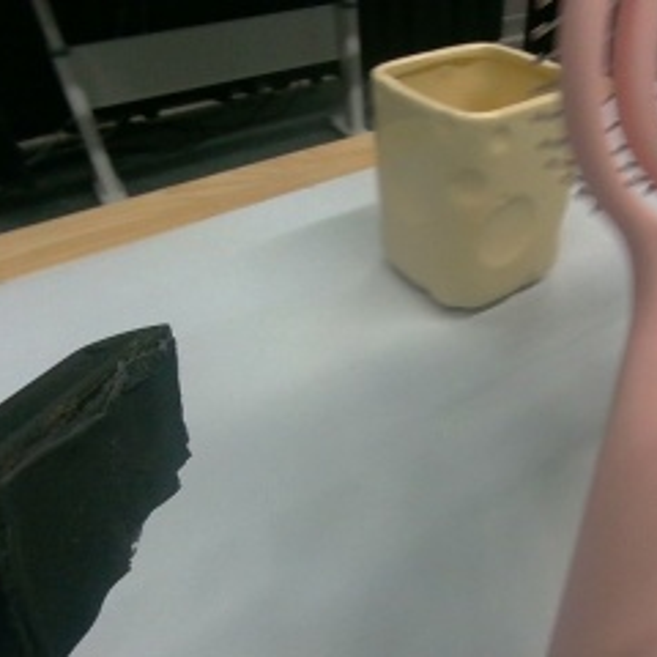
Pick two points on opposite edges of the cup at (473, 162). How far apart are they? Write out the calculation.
True span: about 13.8 cm
Edges: (465, 44), (484, 306)
Span in the image = sqrt((484 - 465)^2 + (306 - 44)^2) = 263 px
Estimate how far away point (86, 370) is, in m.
0.073
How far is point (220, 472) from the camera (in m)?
0.245
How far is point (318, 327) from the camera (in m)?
0.313
